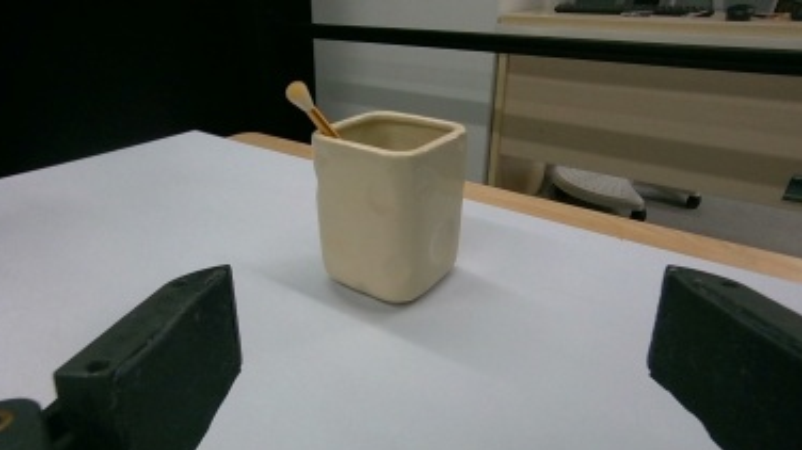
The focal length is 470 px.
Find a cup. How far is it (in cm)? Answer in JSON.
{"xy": [391, 167], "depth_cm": 25.6}
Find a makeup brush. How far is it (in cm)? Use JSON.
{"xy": [297, 90], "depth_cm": 27.2}
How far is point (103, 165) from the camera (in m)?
0.554
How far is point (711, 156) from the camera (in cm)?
122.8
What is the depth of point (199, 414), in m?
0.076
